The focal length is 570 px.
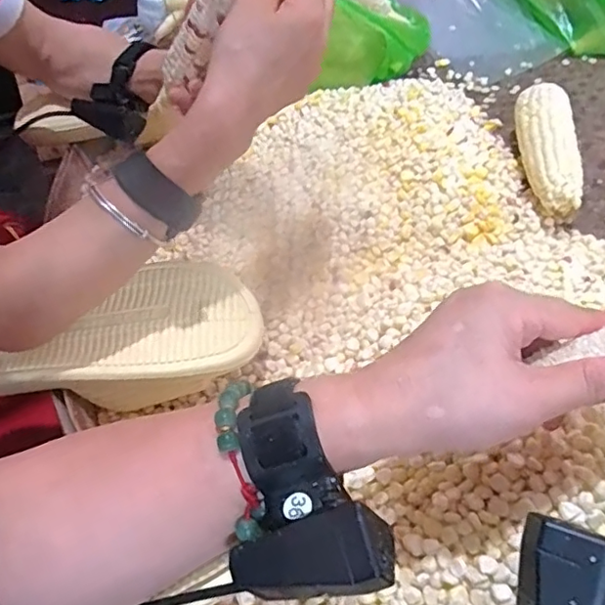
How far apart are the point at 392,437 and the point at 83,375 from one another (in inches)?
9.26

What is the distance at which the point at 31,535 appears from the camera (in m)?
0.264

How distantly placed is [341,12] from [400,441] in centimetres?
53.2

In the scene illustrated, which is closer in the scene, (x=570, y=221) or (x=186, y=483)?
(x=186, y=483)

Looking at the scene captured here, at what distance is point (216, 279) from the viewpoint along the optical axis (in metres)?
0.427

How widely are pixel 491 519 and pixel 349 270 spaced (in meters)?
0.241

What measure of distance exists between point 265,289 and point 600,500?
0.285 meters

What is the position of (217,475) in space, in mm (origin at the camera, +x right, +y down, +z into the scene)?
(-39, 79, 259)

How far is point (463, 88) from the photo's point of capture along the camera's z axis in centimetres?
74.4

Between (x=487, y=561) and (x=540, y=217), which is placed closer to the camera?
(x=487, y=561)

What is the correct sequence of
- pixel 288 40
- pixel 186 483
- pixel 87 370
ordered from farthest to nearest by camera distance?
pixel 87 370, pixel 288 40, pixel 186 483

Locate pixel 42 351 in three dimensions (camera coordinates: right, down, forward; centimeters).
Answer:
(-18.6, 3.5, 39.9)

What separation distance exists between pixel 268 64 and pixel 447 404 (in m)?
0.220

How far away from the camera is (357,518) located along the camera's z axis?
0.788 ft

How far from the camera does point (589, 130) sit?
64.9 centimetres

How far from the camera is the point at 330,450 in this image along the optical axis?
251 millimetres

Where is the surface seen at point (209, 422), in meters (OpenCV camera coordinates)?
(-0.045, 0.057, 0.270)

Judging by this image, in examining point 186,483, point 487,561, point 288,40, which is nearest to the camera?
point 186,483

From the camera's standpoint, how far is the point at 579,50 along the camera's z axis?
0.795 metres

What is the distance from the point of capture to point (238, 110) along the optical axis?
33.0 cm

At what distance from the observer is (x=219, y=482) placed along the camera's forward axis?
0.259 meters

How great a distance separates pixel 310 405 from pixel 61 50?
1.663 feet
